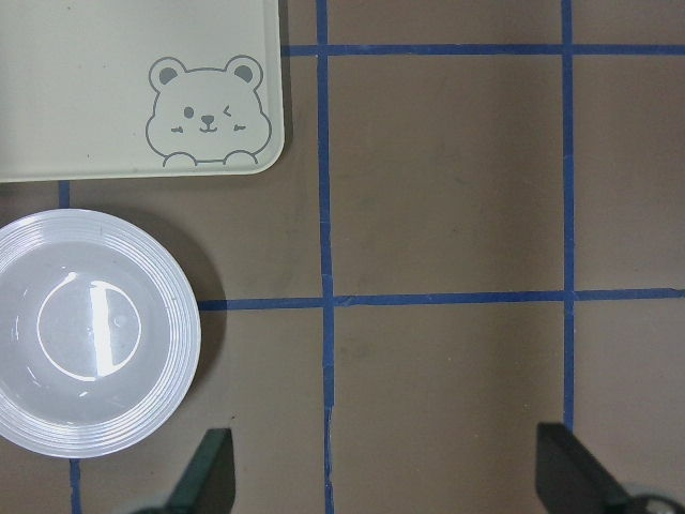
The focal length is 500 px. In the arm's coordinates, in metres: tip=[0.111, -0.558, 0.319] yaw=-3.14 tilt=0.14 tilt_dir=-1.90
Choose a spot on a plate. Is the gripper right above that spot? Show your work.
Plate: pixel (101, 318)
Where the gripper would land: (343, 324)
Gap right in the image ≈ -0.228 m
Gap up in the image ≈ 0.011 m
Image right, in the arm's axes = (cos(yaw), sin(yaw)) = (cos(-3.14), sin(-3.14)) = (-1.000, -0.002)
Image up, in the arm's axes = (-sin(yaw), cos(yaw)) = (0.002, -1.000)
Move = gap right * image right + gap up * image up = -0.228 * (-1.000, -0.002) + 0.011 * (0.002, -1.000) = (0.228, -0.011) m
Target = tip + move = (0.111, -0.558) + (0.228, -0.011) = (0.339, -0.569) m
Length of the move = sqrt(0.228^2 + (-0.011)^2) = 0.228 m
Lined up (within 0.02 m)? 0.228 >= 0.02, so no
